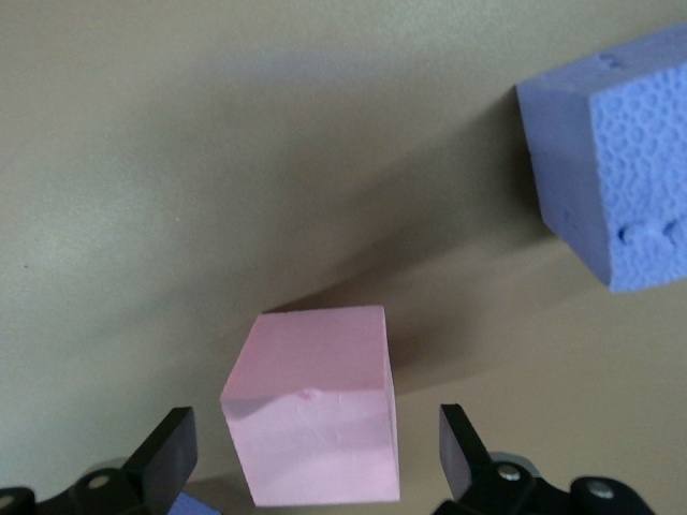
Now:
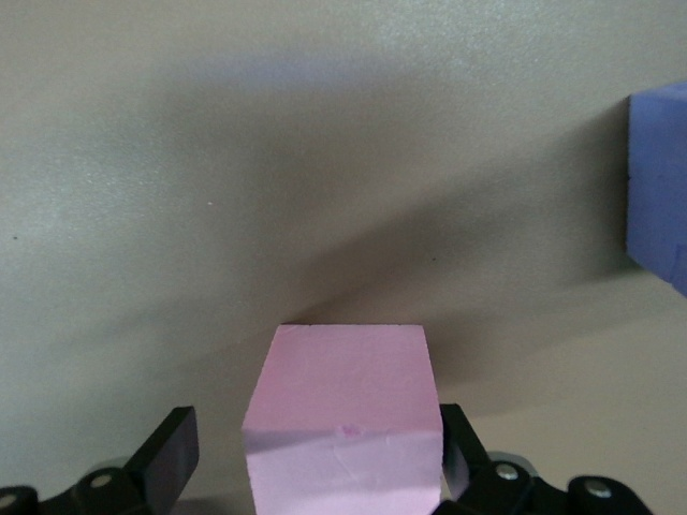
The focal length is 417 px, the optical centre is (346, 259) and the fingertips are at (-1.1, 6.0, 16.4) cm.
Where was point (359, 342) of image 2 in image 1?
[325, 324]
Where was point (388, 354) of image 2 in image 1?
[347, 332]
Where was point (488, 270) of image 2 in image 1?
[429, 248]
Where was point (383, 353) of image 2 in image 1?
[345, 330]
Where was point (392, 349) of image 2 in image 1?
[353, 326]
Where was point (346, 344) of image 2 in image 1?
[313, 326]
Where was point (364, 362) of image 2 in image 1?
[326, 339]
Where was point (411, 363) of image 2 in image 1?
[368, 336]
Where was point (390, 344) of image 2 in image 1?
[352, 323]
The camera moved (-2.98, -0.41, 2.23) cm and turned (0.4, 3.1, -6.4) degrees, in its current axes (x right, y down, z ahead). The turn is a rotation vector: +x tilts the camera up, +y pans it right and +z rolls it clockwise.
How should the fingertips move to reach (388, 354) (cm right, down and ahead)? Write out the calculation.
In image 1: (347, 332)
Lens distortion: small
Without the rotation = (347, 332) rotated by (-0.4, -3.1, 6.4) degrees = (316, 334)
Shift in x = 316 − 388 = -72 px
Pixels from centre = 316 − 346 = -30 px
Depth = (focal length × move right − pixels from centre × move ahead) / shift = (417 × (-2.98) − (-30) × 2.23) / (-72) = (-1242.66 − (-66.9)) / (-72) = -1175.76 / (-72) = 16.3 cm
Right of the camera = (x − centre x) × depth / focal length = (388 − 346) × 16.3 / 417 = 1.6 cm
Down from the camera = (y − centre y) × depth / focal length = (354 − 259) × 16.3 / 417 = 3.7 cm
From the fingertips = (right, down, depth) − fingertips = (1.6, 3.7, 16.3) − (-1.1, 6.0, 16.4) = (2.7, -2.3, -0.1) cm
Would the fingertips close on that exact spot? no
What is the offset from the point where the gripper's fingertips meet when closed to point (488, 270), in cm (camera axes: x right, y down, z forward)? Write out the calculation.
In image 1: (429, 248)
Lens distortion: small
Without the rotation = (429, 248) rotated by (-0.4, -3.1, 6.4) degrees = (406, 259)
Shift in x = 406 − 488 = -82 px
Pixels from centre = 406 − 346 = 60 px
Depth = (focal length × move right − pixels from centre × move ahead) / shift = (417 × (-2.98) − 60 × 2.23) / (-82) = (-1242.66 − 133.8) / (-82) = -1376.46 / (-82) = 16.8 cm
Right of the camera = (x − centre x) × depth / focal length = (488 − 346) × 16.8 / 417 = 5.7 cm
Down from the camera = (y − centre y) × depth / focal length = (270 − 259) × 16.8 / 417 = 0.4 cm
From the fingertips = (right, down, depth) − fingertips = (5.7, 0.4, 16.8) − (-1.1, 6.0, 16.4) = (6.8, -5.6, 0.4) cm
Would the fingertips close on that exact spot? no
